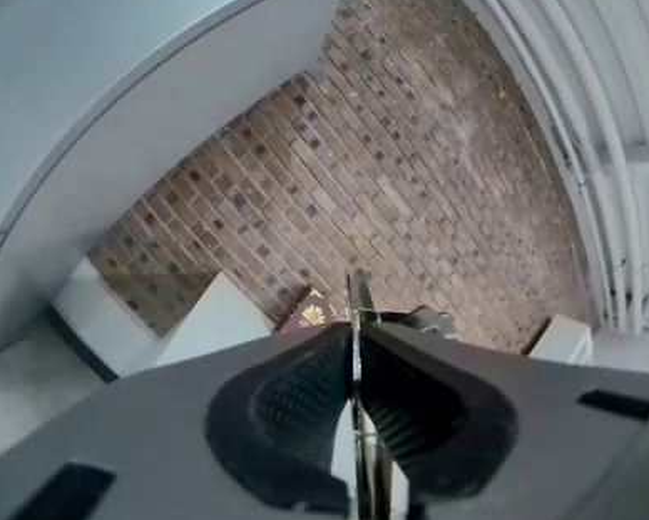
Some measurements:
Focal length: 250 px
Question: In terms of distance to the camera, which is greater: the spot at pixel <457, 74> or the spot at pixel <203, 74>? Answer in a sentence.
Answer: The spot at pixel <457, 74> is the farther one.

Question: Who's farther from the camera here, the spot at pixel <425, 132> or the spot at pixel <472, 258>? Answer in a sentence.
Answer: That's the spot at pixel <472, 258>.

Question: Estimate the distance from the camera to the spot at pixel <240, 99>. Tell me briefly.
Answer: 62.2 centimeters from the camera.

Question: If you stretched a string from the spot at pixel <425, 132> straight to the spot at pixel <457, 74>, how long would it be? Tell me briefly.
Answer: roughly 39.4 centimeters

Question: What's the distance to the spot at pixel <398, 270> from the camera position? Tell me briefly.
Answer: Roughly 108.3 centimeters.

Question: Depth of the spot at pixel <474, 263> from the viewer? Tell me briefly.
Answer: Around 117.3 centimeters.

